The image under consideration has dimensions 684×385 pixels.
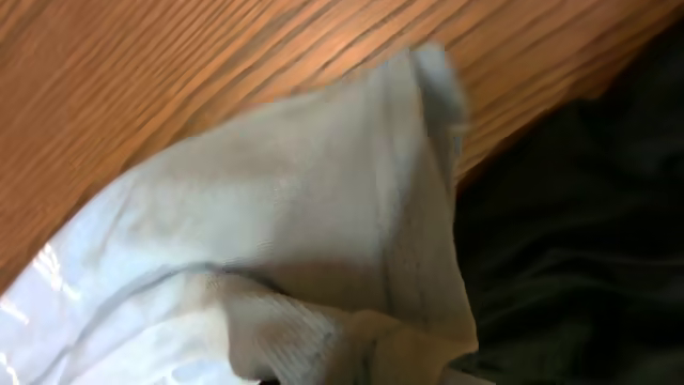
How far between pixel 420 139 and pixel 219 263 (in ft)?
0.445

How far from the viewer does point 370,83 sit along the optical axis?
0.162 metres

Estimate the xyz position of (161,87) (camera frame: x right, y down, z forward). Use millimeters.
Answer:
(-94, -55, 183)

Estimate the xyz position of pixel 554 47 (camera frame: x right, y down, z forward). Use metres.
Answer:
(0.090, -0.060, 0.144)

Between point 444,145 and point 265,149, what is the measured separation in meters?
0.090

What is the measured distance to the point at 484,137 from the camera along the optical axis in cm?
16.0

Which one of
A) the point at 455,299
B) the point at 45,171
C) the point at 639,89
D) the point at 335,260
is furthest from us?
the point at 45,171

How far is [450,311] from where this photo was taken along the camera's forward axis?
0.542 feet

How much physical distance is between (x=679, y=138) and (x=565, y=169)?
0.121 feet

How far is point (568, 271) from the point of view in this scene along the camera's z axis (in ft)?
0.498

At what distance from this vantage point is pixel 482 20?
146mm

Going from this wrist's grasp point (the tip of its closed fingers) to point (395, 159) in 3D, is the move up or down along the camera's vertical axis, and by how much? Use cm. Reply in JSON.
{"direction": "up", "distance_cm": 5.0}

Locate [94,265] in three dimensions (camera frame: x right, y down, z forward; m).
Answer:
(-0.160, 0.049, 0.225)

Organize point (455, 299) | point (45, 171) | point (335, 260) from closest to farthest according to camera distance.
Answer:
point (455, 299), point (335, 260), point (45, 171)

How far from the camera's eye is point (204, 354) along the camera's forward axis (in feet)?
0.720

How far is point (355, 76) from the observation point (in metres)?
0.163

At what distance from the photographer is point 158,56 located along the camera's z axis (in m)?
0.178

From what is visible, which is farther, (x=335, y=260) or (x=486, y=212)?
(x=335, y=260)

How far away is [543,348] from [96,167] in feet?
0.859

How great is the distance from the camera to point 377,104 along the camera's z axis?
0.163m

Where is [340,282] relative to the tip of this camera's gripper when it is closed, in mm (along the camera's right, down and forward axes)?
(1, 14, 91)

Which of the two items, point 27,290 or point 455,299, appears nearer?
point 455,299

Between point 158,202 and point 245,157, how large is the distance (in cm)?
6.4

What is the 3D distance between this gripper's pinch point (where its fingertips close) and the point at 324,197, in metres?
0.092

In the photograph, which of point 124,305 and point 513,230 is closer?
point 513,230

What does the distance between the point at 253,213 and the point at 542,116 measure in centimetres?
15.1

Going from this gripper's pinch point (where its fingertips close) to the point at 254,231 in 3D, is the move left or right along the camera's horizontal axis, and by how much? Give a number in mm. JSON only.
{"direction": "left", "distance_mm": 47}
